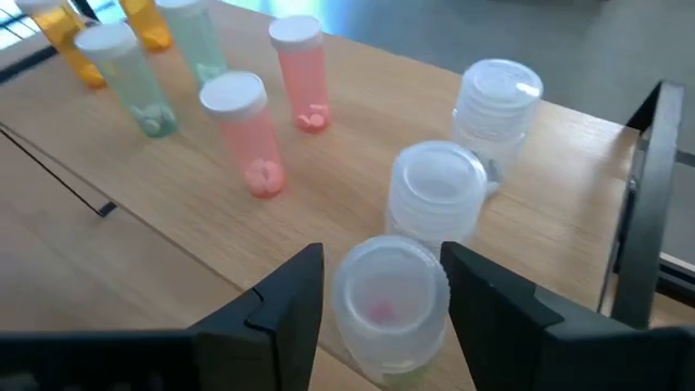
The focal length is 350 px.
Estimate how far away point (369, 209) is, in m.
0.182
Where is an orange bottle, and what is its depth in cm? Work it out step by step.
Pixel: (59, 17)
Edge pixels: (54, 47), (82, 23)
Span in the image = sqrt((82 - 54)**2 + (47 - 23)**2) = 37 px
Real span ~ 2.4 cm
Distance = focal length * real span / span in the image = 350 * 2.4 / 37 = 22.7 cm
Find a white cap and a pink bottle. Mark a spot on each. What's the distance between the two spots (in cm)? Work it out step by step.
White cap: pixel (295, 30), depth ~ 17.1 cm
Pink bottle: pixel (232, 93), depth ~ 14.5 cm
Difference in the image plane ~ 4.4 cm
Depth difference = 17.1 - 14.5 = 2.6 cm
Straight-line distance = sqrt(difference in the image plane**2 + depth difference**2) = sqrt(4.4**2 + 2.6**2) = 5.1 cm
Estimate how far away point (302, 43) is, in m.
0.168
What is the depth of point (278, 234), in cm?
17.5
